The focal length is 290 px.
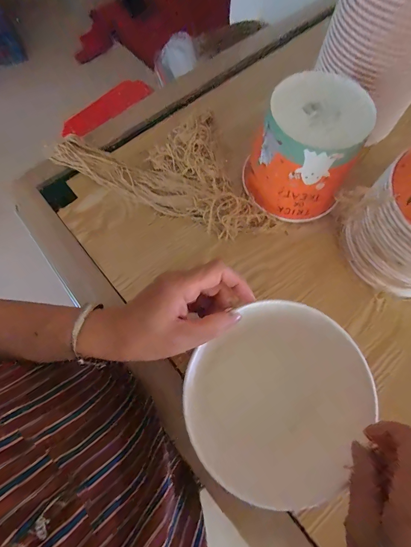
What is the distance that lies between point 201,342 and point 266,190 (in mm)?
264

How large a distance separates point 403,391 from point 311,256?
21.3 centimetres

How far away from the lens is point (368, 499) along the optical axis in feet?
0.630

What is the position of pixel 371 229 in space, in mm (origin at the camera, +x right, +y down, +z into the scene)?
(206, -55, 359)

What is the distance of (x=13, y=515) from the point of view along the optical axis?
0.186 m

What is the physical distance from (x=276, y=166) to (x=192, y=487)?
0.425 meters

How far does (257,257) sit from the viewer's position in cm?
43.6

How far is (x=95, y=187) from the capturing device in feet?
1.554

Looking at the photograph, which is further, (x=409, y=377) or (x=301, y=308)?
(x=409, y=377)

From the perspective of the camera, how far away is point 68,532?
206mm

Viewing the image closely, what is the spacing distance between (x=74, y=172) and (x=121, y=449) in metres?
0.419

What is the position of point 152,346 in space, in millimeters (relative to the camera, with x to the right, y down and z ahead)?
(-45, 62, 247)

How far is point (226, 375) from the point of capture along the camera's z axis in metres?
0.334

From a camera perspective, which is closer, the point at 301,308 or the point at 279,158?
the point at 301,308

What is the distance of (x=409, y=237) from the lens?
320mm

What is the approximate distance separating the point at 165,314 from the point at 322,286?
272mm

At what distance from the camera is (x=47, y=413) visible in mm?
263

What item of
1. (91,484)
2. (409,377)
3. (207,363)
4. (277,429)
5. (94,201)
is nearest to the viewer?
(91,484)

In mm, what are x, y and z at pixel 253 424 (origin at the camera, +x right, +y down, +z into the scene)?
(51, 158, 302)

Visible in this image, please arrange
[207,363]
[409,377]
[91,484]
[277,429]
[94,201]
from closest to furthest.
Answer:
[91,484] < [277,429] < [207,363] < [409,377] < [94,201]

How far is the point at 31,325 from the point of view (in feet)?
0.942

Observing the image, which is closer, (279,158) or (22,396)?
(22,396)

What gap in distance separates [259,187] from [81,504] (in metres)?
0.405
